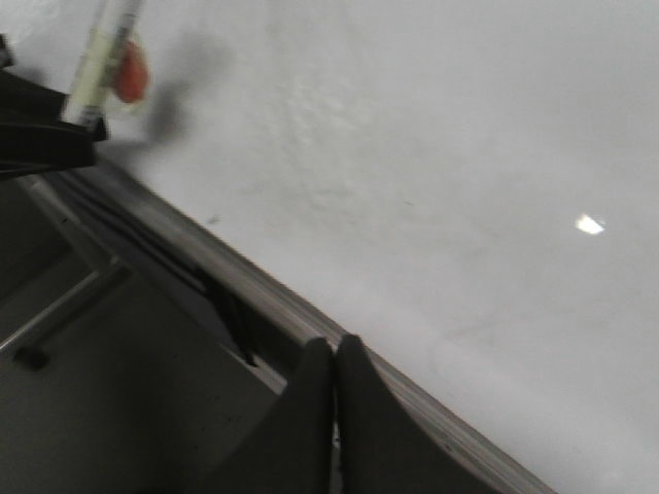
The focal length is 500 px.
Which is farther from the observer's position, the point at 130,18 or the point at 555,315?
the point at 130,18

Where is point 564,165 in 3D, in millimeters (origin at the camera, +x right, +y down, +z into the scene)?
(84, -26, 184)

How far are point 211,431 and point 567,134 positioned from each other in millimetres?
1074

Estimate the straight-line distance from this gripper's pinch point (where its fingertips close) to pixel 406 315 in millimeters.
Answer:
108

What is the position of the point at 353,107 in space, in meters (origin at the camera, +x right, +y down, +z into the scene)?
(0.009, -0.057, 0.224)

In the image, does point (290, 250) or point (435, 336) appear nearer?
point (435, 336)

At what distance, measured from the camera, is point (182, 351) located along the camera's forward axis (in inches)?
47.66

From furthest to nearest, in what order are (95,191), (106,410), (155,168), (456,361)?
(106,410)
(95,191)
(155,168)
(456,361)

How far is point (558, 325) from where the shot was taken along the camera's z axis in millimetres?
190

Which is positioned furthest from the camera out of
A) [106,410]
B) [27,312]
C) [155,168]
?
[27,312]

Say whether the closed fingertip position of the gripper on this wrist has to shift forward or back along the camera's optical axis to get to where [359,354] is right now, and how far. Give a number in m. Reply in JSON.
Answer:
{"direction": "back", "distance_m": 0.017}

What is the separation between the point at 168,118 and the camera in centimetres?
28.3

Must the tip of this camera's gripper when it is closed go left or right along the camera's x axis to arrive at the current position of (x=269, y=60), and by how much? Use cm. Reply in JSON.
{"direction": "left", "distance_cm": 3.2}

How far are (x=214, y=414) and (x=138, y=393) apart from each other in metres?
0.19

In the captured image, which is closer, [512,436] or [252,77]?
[512,436]

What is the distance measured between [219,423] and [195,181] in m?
0.95

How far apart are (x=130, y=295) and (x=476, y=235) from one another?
126.3 cm

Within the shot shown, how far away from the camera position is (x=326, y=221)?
237 millimetres

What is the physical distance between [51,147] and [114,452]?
1.04 metres

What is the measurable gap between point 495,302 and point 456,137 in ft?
0.22

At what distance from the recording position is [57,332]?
49.88 inches

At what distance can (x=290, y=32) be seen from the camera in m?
0.24

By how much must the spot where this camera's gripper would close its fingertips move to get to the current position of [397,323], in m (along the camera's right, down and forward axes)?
(0.028, 0.007, 0.106)

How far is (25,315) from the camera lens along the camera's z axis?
1267mm

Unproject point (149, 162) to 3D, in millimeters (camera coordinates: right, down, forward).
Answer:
(-107, -43, 295)

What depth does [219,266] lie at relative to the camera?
266 mm

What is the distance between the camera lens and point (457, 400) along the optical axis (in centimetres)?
21.3
